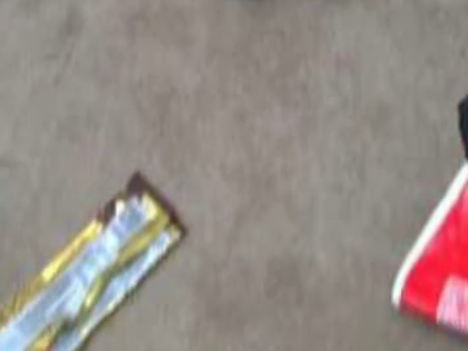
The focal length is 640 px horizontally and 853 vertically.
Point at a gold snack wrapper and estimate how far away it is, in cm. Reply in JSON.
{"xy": [53, 316], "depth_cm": 54.0}
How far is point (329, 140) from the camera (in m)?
0.577
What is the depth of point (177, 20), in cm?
78.5
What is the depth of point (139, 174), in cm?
61.6
